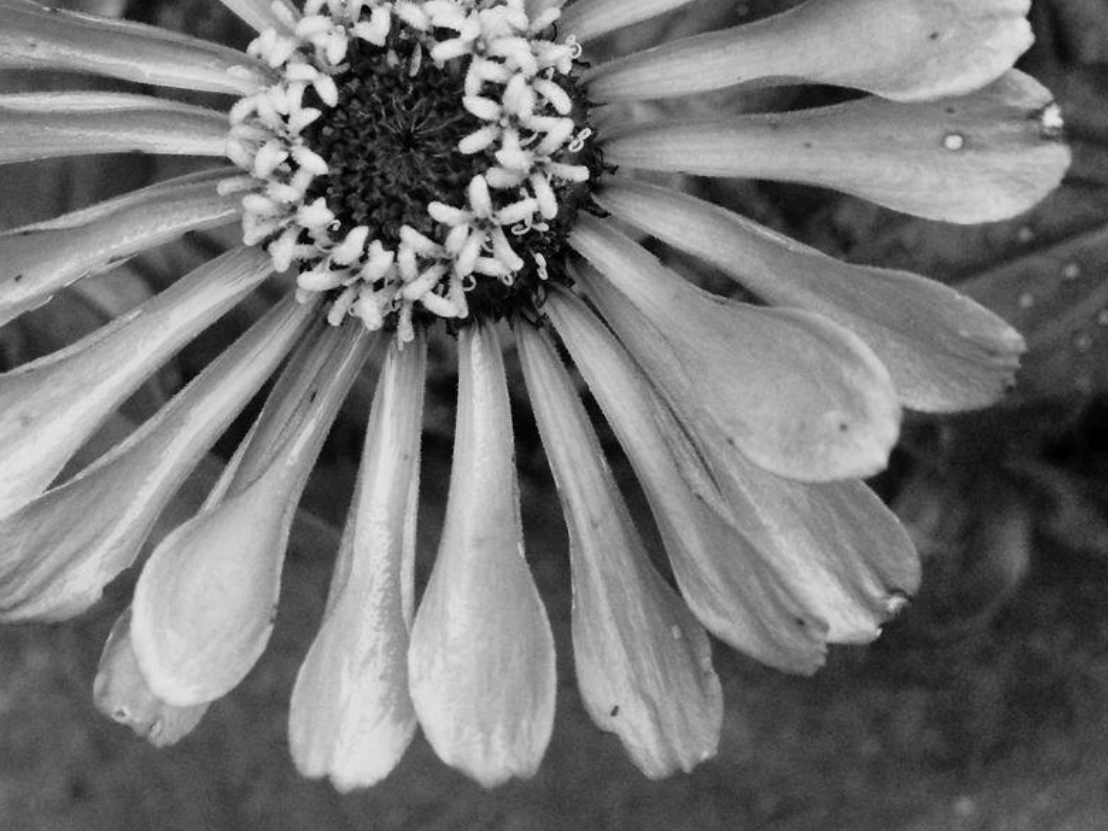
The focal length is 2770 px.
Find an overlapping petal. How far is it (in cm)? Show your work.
Pixel: (882, 149)
Edge pixels: (607, 147), (1068, 156)
Size in the image = √((1068 − 607)² + (156 − 147)²) = 461 px
Actual size ≈ 2.6 cm
Depth = focal length × actual size / size in the image = 2770 × 2.6 / 461 = 15.6 cm
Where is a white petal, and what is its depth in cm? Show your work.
Pixel: (482, 597)
Edge pixels: (482, 328), (485, 783)
Size in the image = √((485 − 482)² + (783 − 328)²) = 455 px
Actual size ≈ 2.7 cm
Depth = focal length × actual size / size in the image = 2770 × 2.7 / 455 = 16.4 cm
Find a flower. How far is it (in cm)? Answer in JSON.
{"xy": [453, 181], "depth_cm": 17.4}
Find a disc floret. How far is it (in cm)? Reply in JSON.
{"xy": [412, 148], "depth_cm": 17.6}
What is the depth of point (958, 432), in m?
0.19
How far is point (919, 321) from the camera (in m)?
0.15
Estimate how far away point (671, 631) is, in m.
0.16
